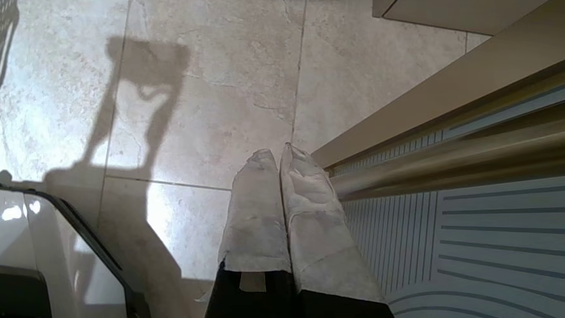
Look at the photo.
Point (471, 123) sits 33 cm from the camera.
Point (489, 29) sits 84 cm from the camera.
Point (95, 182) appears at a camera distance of 71 cm.
